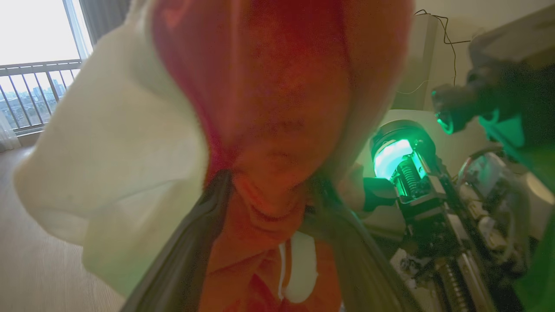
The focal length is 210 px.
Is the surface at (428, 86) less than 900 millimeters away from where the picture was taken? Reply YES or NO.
NO.
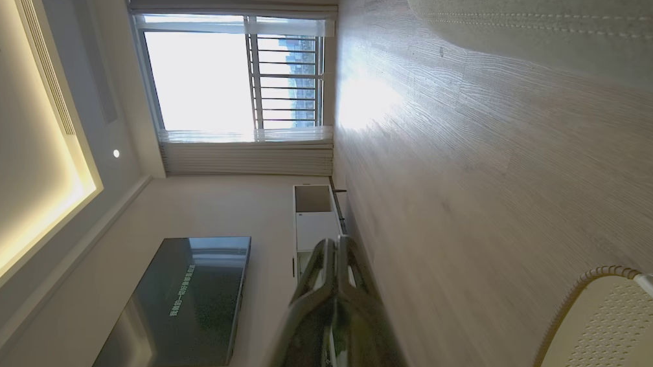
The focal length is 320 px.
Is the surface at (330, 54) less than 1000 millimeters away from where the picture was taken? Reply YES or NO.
NO.
